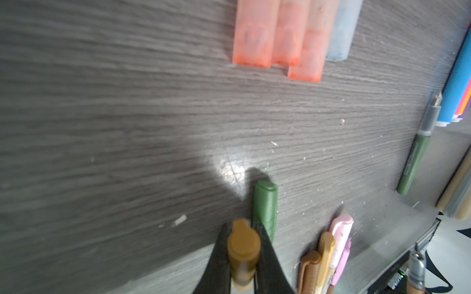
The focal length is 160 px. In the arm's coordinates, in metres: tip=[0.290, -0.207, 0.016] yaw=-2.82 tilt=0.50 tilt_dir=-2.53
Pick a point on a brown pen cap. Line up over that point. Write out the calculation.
Brown pen cap: pixel (309, 265)
Where the gripper would land: (234, 226)
Gap right in the image ~ 0.071 m
Gap up in the image ~ -0.069 m
Image right, in the arm's axes = (cos(yaw), sin(yaw)) = (cos(-2.82), sin(-2.82)) = (-0.949, -0.316)
Image up, in the arm's axes = (-sin(yaw), cos(yaw)) = (0.316, -0.949)
Move = gap right * image right + gap up * image up = 0.071 * (-0.949, -0.316) + (-0.069) * (0.316, -0.949) = (-0.089, 0.043) m
New position = tip + move = (0.290, -0.207) + (-0.089, 0.043) = (0.201, -0.164) m
Distance to move = sqrt((-0.089)**2 + 0.043**2) = 0.099 m
Lined up to begin with (within 0.02 m)? 0.099 >= 0.02, so no
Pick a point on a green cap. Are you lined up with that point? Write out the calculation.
Green cap: pixel (265, 195)
Where the gripper would land: (234, 226)
Gap right in the image ~ 0.014 m
Gap up in the image ~ 0.023 m
Image right, in the arm's axes = (cos(yaw), sin(yaw)) = (cos(-2.82), sin(-2.82)) = (-0.949, -0.316)
Image up, in the arm's axes = (-sin(yaw), cos(yaw)) = (0.316, -0.949)
Move = gap right * image right + gap up * image up = 0.014 * (-0.949, -0.316) + 0.023 * (0.316, -0.949) = (-0.006, -0.026) m
New position = tip + move = (0.290, -0.207) + (-0.006, -0.026) = (0.284, -0.233) m
Distance to move = sqrt((-0.006)**2 + (-0.026)**2) = 0.027 m
Lined up (within 0.02 m)? 0.027 >= 0.02, so no
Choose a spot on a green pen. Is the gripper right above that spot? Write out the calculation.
Green pen: pixel (432, 111)
Where the gripper would land: (234, 226)
Gap right in the image ~ 0.236 m
Gap up in the image ~ 0.049 m
Image right, in the arm's axes = (cos(yaw), sin(yaw)) = (cos(-2.82), sin(-2.82)) = (-0.949, -0.316)
Image up, in the arm's axes = (-sin(yaw), cos(yaw)) = (0.316, -0.949)
Move = gap right * image right + gap up * image up = 0.236 * (-0.949, -0.316) + 0.049 * (0.316, -0.949) = (-0.208, -0.121) m
New position = tip + move = (0.290, -0.207) + (-0.208, -0.121) = (0.082, -0.328) m
Distance to move = sqrt((-0.208)**2 + (-0.121)**2) = 0.241 m
Lined up (within 0.02 m)? 0.241 >= 0.02, so no
